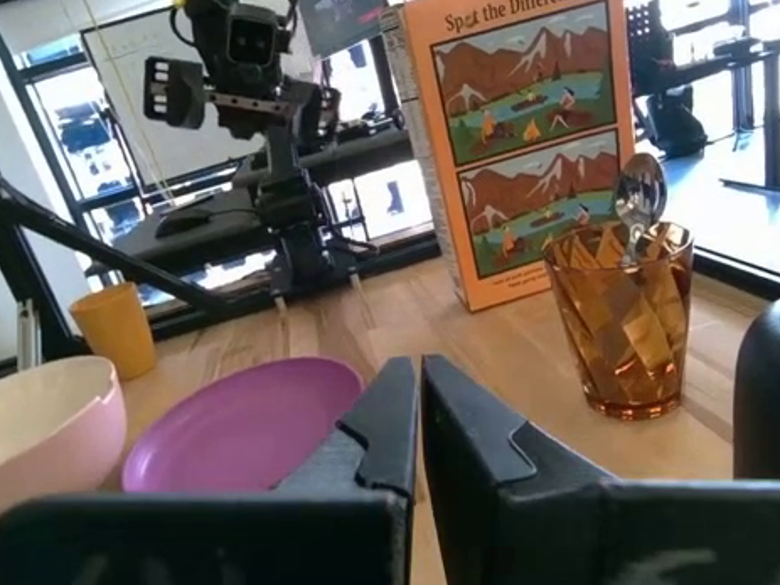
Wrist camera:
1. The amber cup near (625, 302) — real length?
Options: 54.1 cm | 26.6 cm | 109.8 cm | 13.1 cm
13.1 cm
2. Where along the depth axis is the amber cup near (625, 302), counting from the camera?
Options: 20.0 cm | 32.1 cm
32.1 cm
